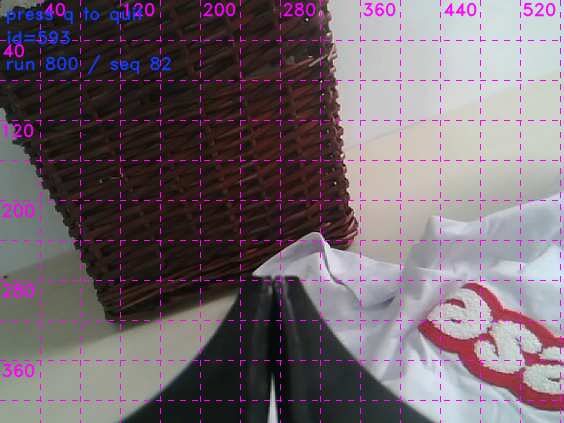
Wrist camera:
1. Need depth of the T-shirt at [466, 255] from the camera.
Estimated at 445 mm.
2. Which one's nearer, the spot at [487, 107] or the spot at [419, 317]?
I'd say the spot at [419, 317].
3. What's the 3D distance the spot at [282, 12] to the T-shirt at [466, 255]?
roughly 270 mm
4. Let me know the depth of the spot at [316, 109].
432 mm or so.
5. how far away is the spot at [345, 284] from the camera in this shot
I'd say 460 mm.
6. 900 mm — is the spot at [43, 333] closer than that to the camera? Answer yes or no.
yes
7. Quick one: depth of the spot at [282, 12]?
It's 382 mm away.
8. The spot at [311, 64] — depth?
409 mm, roughly.
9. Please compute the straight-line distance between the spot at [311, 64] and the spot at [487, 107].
My estimate is 429 mm.
